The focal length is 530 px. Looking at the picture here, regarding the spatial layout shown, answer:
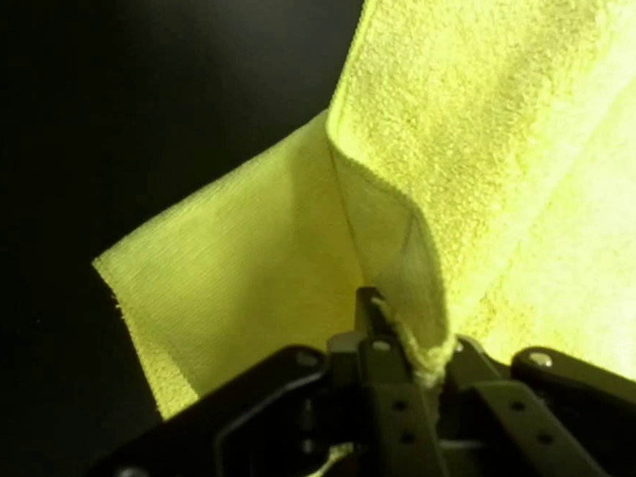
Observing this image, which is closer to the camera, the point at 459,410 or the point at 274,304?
the point at 459,410

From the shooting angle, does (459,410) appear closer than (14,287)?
Yes

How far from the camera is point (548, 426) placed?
0.307 feet

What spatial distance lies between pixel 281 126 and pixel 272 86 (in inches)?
0.69

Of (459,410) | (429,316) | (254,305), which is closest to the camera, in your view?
(459,410)

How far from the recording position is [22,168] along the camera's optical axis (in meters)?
0.234

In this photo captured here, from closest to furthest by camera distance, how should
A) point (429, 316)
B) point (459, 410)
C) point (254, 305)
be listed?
point (459, 410) < point (429, 316) < point (254, 305)

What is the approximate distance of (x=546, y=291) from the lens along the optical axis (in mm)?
233

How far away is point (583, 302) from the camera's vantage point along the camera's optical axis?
0.235 m

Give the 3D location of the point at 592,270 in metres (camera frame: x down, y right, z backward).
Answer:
(0.014, 0.117, -0.235)

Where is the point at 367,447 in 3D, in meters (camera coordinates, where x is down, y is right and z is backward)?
(0.035, 0.008, -0.090)

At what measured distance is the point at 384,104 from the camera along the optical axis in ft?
0.621

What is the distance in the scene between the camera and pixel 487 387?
4.11 inches

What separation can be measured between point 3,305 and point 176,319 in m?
0.087

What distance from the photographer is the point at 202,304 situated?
22.3 cm

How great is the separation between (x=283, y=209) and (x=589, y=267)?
0.437 ft

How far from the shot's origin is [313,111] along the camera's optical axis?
0.235 metres

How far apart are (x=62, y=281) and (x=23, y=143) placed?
0.064 metres

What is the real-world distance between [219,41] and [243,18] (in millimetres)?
14

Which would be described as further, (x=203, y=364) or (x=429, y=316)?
(x=203, y=364)

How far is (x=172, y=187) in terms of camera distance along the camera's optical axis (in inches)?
9.30

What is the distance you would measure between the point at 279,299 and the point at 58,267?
10.5 centimetres

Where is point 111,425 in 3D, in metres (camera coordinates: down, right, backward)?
(0.089, -0.099, -0.248)
